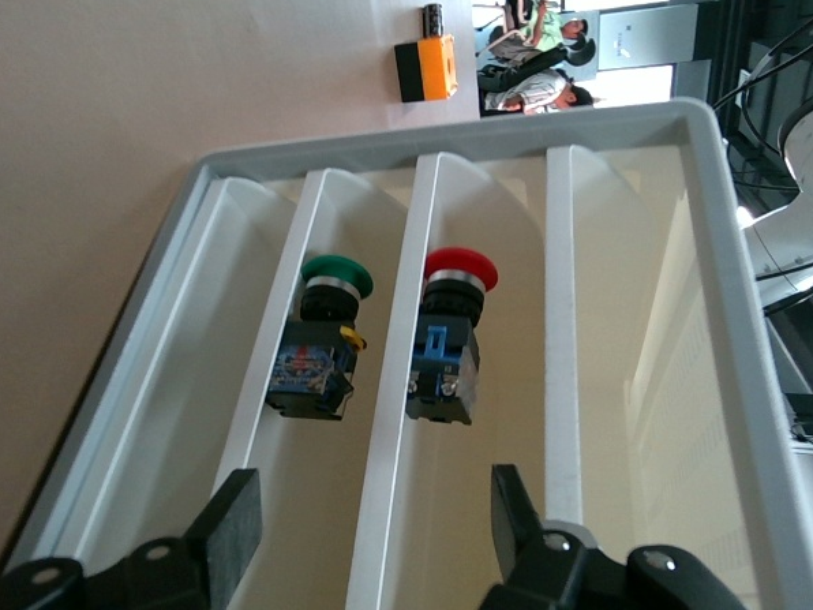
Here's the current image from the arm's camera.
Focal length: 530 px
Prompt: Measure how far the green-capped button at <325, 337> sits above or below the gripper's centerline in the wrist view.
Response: 3.2 cm up.

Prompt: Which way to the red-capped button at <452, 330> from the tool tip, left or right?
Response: Right.

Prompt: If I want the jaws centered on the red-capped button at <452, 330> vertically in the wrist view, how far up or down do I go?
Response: 3.7 cm up.

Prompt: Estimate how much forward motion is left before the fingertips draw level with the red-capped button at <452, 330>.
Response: ~7.5 cm.

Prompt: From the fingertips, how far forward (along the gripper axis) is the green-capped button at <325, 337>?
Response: ~8.4 cm.

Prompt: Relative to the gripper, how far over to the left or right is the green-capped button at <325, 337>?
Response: 2.9 cm to the left.

